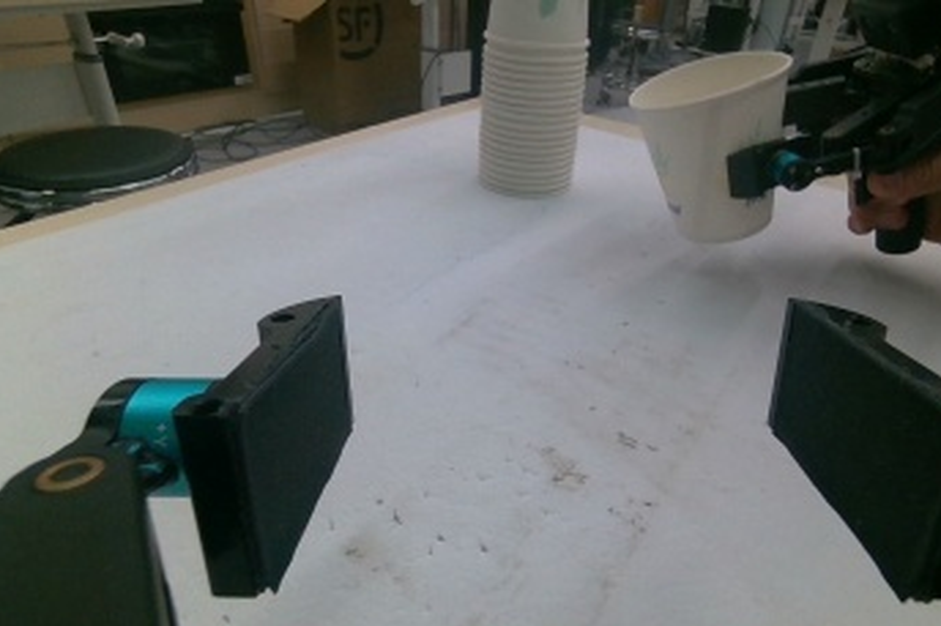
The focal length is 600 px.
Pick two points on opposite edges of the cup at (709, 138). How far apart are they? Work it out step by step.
Physical size ≈ 10.4 cm
Opposite edges: (709, 58), (709, 241)
Apparent size = 241 − 58 = 183 px
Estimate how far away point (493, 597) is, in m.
0.174
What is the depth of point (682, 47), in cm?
367.3
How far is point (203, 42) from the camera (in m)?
2.419
